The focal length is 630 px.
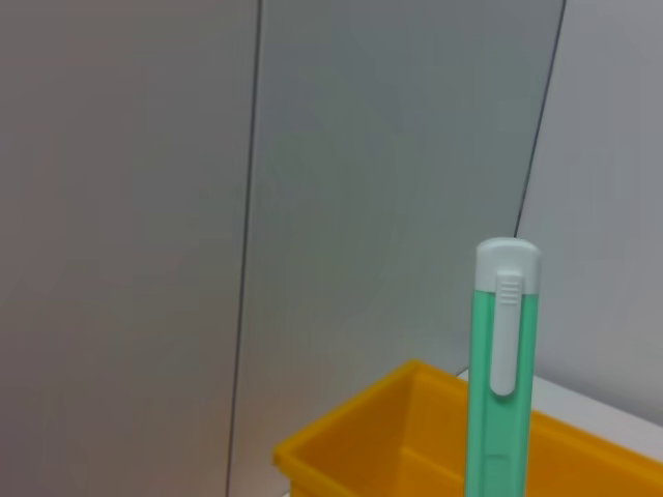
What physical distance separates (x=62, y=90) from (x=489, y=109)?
385mm

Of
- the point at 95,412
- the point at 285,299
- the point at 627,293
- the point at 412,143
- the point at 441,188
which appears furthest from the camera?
the point at 627,293

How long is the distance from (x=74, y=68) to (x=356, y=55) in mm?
182

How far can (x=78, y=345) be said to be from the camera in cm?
28.4

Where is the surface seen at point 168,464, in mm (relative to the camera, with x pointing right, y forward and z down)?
(-86, 351, 118)

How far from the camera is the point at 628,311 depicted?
0.624 metres

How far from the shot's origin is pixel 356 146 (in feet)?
1.326

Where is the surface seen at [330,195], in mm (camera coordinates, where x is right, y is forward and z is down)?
(4, 397, -35)

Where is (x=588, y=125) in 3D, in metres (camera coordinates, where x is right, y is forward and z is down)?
(0.254, 0.612, -0.121)

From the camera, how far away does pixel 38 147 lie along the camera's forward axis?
0.804ft

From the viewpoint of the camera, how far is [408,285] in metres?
0.513

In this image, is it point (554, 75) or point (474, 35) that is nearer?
point (474, 35)

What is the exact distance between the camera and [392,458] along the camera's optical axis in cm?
40.4

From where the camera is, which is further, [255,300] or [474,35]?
[474,35]

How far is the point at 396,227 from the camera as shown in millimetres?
472

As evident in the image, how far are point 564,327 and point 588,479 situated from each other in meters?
0.337

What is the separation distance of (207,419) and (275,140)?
164 millimetres

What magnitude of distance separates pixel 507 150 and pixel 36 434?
464 mm

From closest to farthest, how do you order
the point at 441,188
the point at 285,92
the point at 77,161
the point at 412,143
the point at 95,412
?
the point at 77,161 < the point at 95,412 < the point at 285,92 < the point at 412,143 < the point at 441,188

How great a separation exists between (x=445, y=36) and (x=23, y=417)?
359 mm

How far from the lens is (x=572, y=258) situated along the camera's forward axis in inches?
25.44

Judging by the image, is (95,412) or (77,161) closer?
(77,161)

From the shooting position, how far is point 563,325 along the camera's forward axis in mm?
665
